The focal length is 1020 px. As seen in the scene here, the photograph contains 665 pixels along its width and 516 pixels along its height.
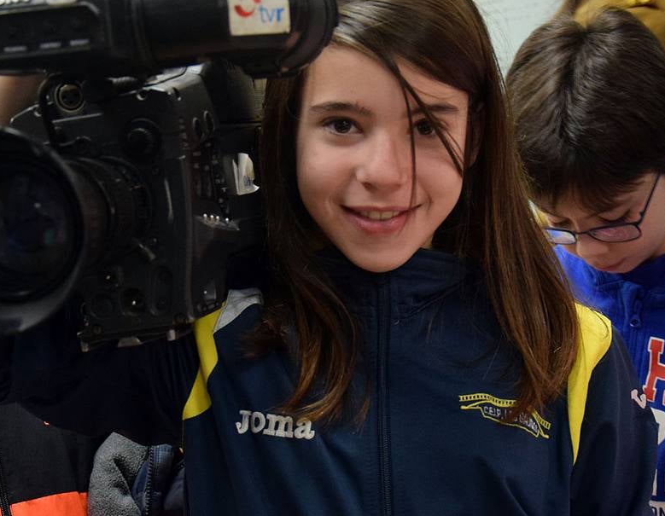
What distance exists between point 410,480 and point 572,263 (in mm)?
652

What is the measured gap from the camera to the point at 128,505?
3.69ft

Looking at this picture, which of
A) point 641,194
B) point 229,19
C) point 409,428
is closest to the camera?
point 229,19

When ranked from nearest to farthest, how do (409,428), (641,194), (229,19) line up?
1. (229,19)
2. (409,428)
3. (641,194)

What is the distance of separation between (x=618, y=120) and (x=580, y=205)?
115 mm

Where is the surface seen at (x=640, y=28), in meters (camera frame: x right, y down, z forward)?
(0.41, -0.31, 1.40)

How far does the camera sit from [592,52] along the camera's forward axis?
136 centimetres

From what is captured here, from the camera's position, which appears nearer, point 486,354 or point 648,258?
point 486,354

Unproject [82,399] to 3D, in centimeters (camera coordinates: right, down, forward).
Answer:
(-22, 12, 88)

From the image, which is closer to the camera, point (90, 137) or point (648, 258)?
point (90, 137)

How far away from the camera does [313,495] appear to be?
0.87 meters

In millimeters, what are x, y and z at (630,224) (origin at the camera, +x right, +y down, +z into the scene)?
(370, -42, 1299)

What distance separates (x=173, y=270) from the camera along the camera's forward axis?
0.75 metres

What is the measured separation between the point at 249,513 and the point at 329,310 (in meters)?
0.19

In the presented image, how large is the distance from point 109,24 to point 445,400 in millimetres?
440

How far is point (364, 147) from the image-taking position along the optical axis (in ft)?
2.89

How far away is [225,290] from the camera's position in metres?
0.84

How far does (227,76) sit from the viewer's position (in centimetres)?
85

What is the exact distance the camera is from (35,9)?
0.66 meters

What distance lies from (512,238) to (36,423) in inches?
22.4

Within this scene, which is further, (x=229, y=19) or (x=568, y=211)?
(x=568, y=211)

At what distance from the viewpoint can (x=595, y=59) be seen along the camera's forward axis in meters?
1.35

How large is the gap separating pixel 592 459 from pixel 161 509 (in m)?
0.47
